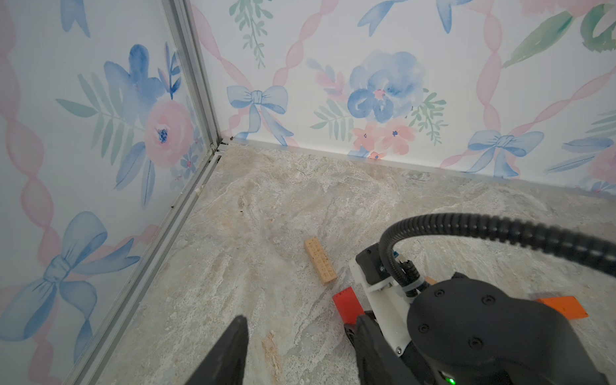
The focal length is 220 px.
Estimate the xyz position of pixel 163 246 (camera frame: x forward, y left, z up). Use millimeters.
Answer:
(382, 254, -89)

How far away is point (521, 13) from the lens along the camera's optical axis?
368mm

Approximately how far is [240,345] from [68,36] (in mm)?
364

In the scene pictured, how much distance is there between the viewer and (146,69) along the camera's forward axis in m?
0.356

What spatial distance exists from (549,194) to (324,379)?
618 millimetres

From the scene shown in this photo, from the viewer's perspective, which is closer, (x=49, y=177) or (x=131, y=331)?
(x=49, y=177)

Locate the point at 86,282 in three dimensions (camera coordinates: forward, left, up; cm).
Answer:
(29.6, 30.6, -11.6)

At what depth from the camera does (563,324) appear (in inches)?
3.97

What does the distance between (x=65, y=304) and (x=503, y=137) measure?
81.0cm

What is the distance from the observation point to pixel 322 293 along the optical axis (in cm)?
33.8

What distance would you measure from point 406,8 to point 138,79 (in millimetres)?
444

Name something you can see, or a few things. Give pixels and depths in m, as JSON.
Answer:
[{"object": "red block", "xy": [347, 302], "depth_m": 0.314}]

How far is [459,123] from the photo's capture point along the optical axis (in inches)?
19.45

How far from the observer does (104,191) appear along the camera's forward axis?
1.012 ft

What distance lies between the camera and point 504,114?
471mm

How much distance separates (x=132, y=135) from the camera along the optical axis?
344mm

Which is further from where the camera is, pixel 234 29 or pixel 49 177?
pixel 234 29
